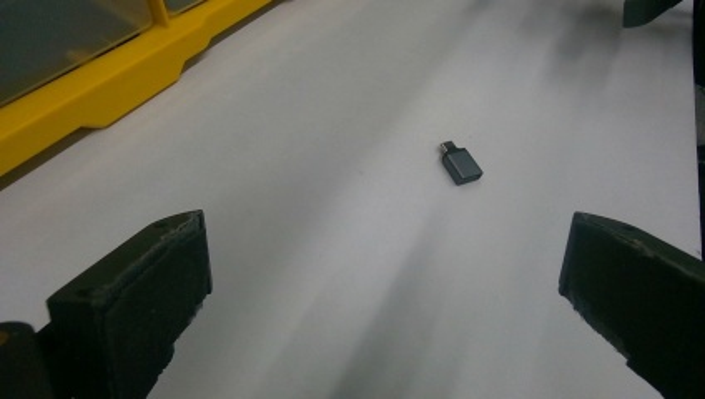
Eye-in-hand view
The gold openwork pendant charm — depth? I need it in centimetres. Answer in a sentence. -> I don't see any gold openwork pendant charm in this image.
Locate the adapter and estimate the distance from the camera (centimetres). -> 459,163, 19.0 cm
Checking: how far is pixel 88,78 from my camera right now? I need it in centimetres. Answer in a sentence. -> It's about 16.6 cm away.
